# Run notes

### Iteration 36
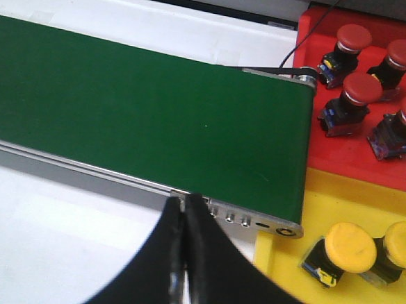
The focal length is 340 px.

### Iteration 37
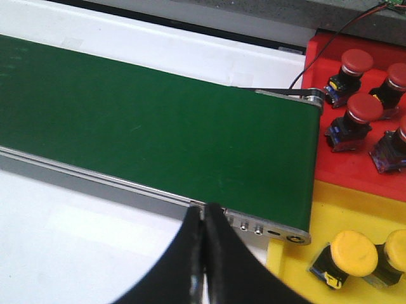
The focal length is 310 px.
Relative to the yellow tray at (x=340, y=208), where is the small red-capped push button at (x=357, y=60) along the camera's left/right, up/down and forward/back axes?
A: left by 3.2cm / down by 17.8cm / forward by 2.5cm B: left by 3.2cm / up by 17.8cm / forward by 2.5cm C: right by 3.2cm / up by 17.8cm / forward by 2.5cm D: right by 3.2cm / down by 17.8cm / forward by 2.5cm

C: right by 3.2cm / up by 17.8cm / forward by 2.5cm

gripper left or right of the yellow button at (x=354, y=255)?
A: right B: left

B: left

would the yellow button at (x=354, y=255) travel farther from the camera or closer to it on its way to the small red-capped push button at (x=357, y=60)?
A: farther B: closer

A: farther

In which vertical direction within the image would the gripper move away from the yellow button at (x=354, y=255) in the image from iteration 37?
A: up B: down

A: up

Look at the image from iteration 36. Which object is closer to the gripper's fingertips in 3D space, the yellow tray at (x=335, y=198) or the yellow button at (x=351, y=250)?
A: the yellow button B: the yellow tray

A: the yellow button

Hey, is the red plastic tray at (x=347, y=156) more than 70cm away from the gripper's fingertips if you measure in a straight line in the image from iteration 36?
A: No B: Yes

A: No

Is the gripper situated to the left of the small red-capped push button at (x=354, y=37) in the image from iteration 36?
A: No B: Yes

B: Yes

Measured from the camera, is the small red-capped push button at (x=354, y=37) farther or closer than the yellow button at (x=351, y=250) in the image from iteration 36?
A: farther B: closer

A: farther

